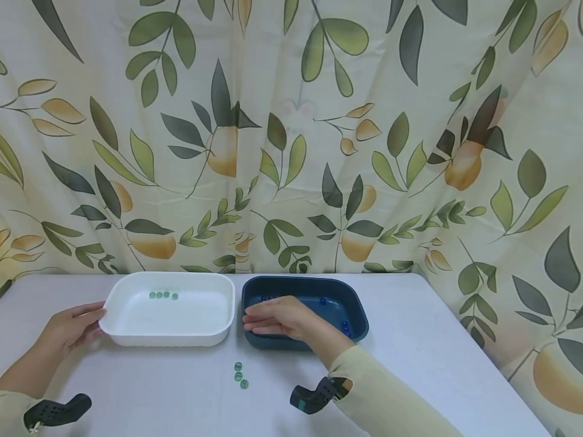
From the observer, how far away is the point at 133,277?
591 mm

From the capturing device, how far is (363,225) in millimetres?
708

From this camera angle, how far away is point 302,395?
37.8cm

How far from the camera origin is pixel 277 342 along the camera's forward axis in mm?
562

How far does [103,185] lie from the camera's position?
523mm

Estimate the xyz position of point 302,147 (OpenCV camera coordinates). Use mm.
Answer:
(21, -147, 551)

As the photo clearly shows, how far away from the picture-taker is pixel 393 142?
0.587 m

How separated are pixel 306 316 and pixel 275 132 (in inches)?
13.75

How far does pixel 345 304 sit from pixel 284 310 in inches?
8.94

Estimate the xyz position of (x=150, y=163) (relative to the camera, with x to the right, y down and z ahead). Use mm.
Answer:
(-246, -108, 484)

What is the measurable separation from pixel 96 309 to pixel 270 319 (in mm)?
308

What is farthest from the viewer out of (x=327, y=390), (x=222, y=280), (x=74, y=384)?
(x=222, y=280)

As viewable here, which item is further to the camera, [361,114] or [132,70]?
[361,114]

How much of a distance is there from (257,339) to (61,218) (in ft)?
1.503

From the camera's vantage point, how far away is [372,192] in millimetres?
648

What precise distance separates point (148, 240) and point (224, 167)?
246 mm

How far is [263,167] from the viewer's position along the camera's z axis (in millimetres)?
562

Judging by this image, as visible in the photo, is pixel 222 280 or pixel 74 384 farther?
pixel 222 280

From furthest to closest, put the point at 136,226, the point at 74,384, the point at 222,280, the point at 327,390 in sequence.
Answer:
the point at 222,280
the point at 136,226
the point at 74,384
the point at 327,390

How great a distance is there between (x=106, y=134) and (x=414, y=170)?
22.12 inches

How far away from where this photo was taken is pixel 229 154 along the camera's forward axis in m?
0.557

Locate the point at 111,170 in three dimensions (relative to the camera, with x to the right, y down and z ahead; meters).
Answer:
(-0.326, -0.097, 0.497)
